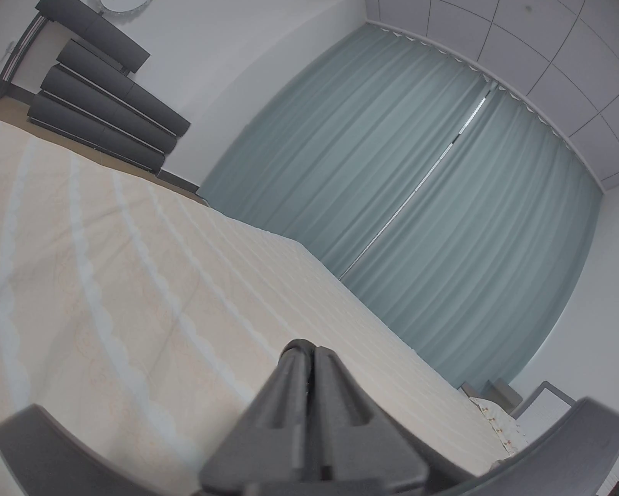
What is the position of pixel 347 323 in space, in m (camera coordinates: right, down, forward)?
(0.108, 0.215, 0.546)

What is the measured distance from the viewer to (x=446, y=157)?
4.059 ft

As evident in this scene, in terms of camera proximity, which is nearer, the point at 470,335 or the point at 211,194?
the point at 470,335

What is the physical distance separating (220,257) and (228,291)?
0.090 m

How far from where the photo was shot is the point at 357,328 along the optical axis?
569 mm

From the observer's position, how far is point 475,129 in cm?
117.0

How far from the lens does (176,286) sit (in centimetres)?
19.7

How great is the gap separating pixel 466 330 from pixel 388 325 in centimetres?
58.6

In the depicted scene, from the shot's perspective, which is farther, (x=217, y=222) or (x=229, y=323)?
(x=217, y=222)

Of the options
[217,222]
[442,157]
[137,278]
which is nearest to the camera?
[137,278]

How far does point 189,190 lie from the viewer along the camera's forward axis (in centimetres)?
174.8

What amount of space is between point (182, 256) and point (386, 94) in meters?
1.967

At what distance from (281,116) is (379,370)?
6.653 ft

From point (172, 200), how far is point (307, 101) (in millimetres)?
1792

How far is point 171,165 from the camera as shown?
149.1 centimetres

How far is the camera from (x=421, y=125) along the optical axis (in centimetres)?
130.5

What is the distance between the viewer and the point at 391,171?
1.349m

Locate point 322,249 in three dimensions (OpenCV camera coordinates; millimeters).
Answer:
(97, 7, 1437)

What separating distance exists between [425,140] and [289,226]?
4.159ft

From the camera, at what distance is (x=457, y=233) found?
1.183 m

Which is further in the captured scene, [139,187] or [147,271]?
[139,187]

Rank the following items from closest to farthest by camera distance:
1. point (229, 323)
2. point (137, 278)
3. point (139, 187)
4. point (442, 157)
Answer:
1. point (137, 278)
2. point (229, 323)
3. point (139, 187)
4. point (442, 157)

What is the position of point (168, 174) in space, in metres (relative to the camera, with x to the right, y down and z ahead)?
(-1.253, -0.649, 1.487)
